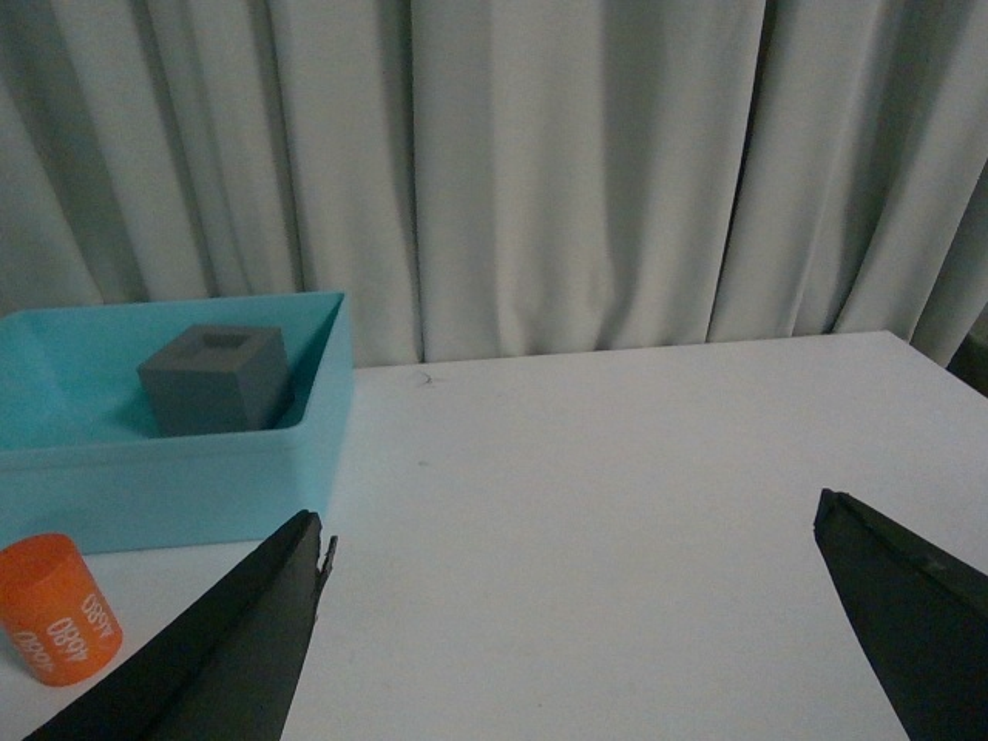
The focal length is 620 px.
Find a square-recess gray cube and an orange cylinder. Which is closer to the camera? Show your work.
Square-recess gray cube: pixel (218, 378), depth: about 50.9 cm
Orange cylinder: pixel (56, 616), depth: about 34.2 cm
Comparison: 34.2 < 50.9
Closer to the camera: orange cylinder
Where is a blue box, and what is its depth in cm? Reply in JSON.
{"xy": [204, 490], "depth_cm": 42.5}
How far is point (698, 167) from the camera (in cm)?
58.7
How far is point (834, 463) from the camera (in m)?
0.534
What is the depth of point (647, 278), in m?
0.660
